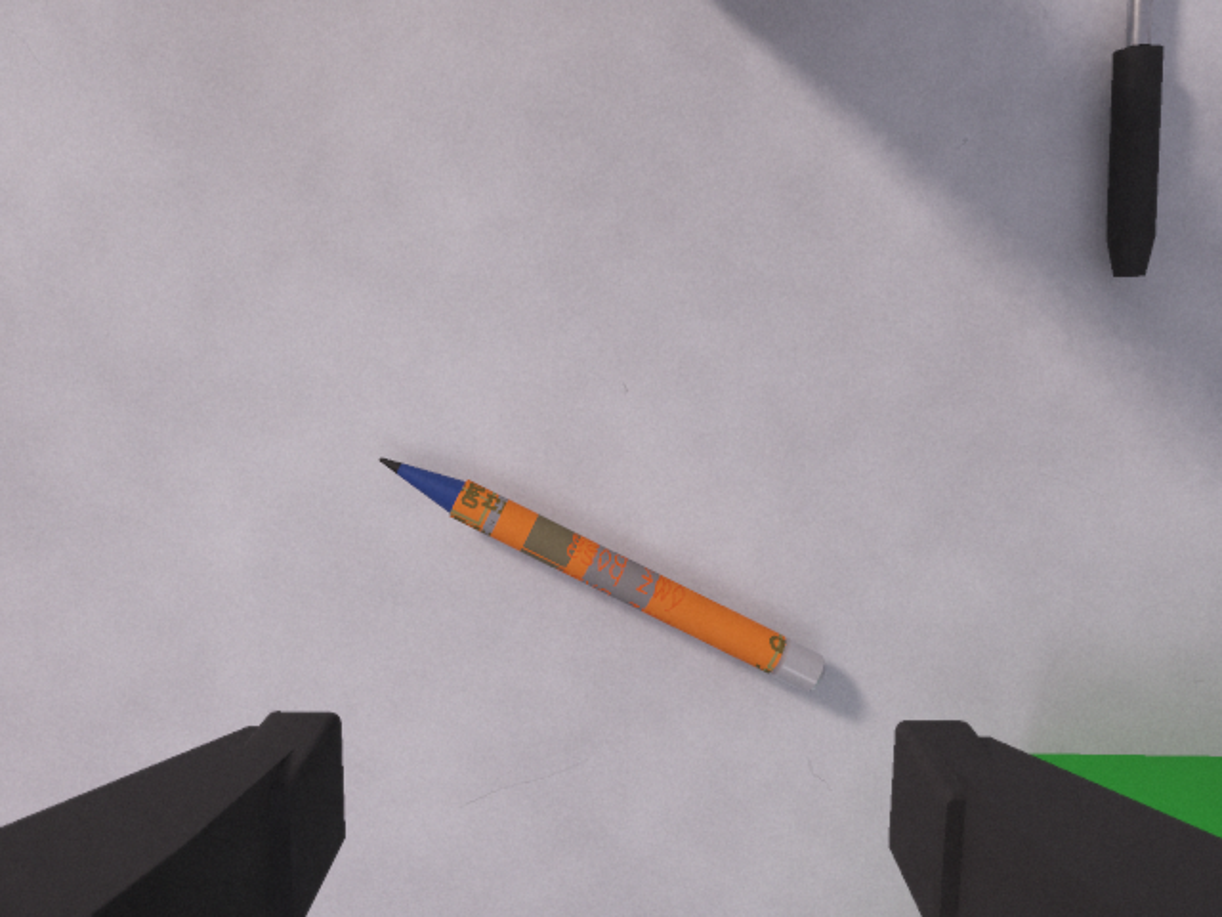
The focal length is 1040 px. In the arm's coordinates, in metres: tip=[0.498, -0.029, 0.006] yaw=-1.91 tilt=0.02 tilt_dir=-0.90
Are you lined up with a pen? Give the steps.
Pen: pixel (617, 575)
Where the gripper would land: (614, 579)
Error right in the image ~ 0.000 m
Error up in the image ~ 0.000 m
Image right, in the arm's axes = (cos(yaw), sin(yaw)) = (cos(-1.91), sin(-1.91)) = (-0.333, -0.943)
Image up, in the arm's axes = (-sin(yaw), cos(yaw)) = (0.943, -0.333)
Move = error right * image right + error up * image up = 0.000 * (-0.333, -0.943) + 0.000 * (0.943, -0.333) = (0.000, 0.000) m
Goal = tip + move = (0.498, -0.029) + (0.000, 0.000) = (0.498, -0.029) m
Length of the move = sqrt(0.000**2 + 0.000**2) = 0.000 m
Lined up (within 0.02 m)? 0.000 < 0.02, so yes
